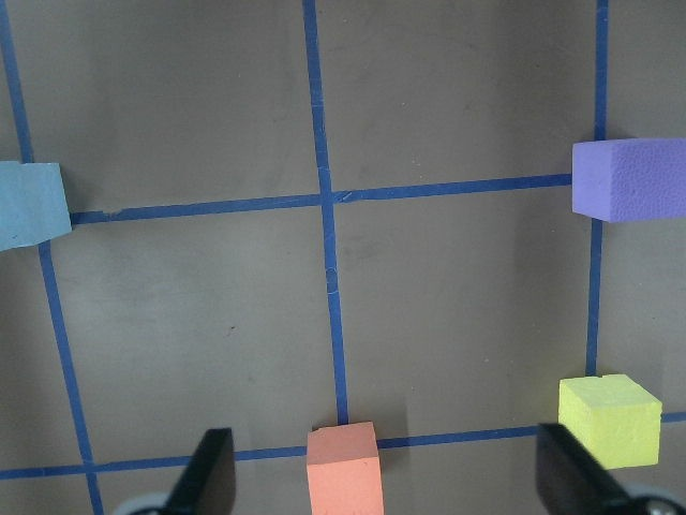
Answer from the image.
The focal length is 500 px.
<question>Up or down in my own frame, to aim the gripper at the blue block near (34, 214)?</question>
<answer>Up.</answer>
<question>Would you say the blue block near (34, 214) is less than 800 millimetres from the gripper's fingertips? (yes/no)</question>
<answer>Yes.</answer>
